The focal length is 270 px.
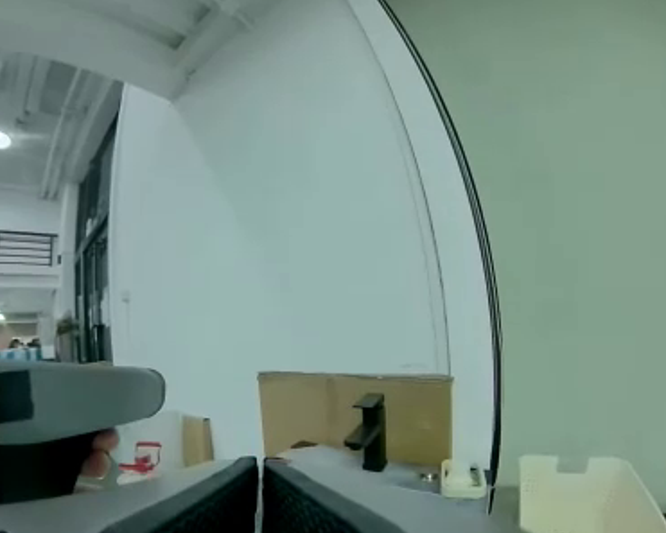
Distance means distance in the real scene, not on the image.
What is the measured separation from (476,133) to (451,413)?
31.81 inches

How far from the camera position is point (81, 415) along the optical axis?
68 millimetres

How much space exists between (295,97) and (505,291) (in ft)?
3.144

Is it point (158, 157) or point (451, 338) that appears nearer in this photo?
point (451, 338)

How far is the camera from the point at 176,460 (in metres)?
0.893

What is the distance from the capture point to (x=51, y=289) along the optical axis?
3.166 metres

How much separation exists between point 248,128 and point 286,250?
61.0cm

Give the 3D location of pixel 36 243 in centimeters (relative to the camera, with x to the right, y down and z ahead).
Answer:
(-536.4, -75.0, 321.5)

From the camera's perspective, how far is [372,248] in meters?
0.759

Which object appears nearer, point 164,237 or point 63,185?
point 164,237

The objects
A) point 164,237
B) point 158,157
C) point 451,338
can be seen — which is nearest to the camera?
point 451,338

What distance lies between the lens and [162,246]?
1.330 m

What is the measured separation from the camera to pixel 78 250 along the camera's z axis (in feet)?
11.469

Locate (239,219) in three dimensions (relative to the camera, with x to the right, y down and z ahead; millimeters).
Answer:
(-359, -193, 1032)

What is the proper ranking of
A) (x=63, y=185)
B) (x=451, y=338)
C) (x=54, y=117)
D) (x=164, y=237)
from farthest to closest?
(x=63, y=185) → (x=54, y=117) → (x=164, y=237) → (x=451, y=338)

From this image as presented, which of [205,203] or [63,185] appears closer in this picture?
[205,203]

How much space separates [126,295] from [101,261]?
196.7cm

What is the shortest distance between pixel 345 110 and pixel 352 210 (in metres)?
0.355

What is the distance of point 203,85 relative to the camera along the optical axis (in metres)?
1.367

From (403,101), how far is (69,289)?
17.803ft

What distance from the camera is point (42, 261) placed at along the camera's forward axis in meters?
3.201

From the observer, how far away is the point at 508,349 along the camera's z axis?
0.703m

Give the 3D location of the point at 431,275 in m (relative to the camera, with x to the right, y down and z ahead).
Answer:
(0.237, 0.017, 0.662)
